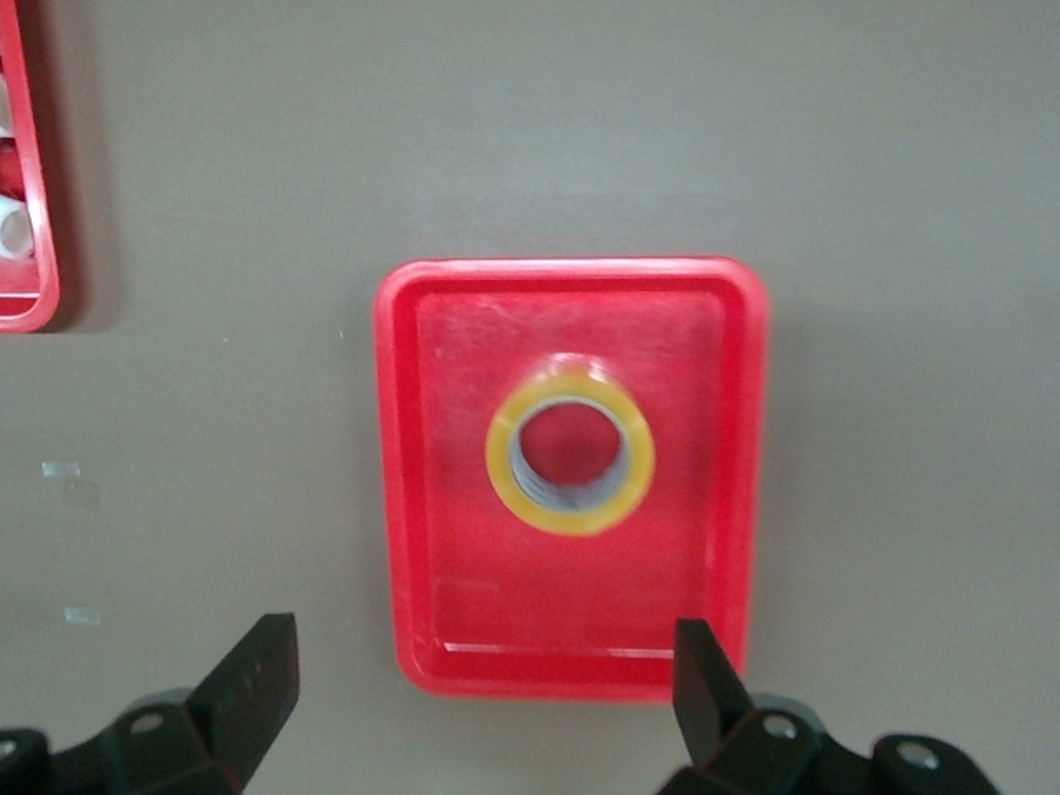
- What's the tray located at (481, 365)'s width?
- 267 mm.
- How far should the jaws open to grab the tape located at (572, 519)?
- 113 mm.
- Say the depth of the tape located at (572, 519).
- 435 mm.
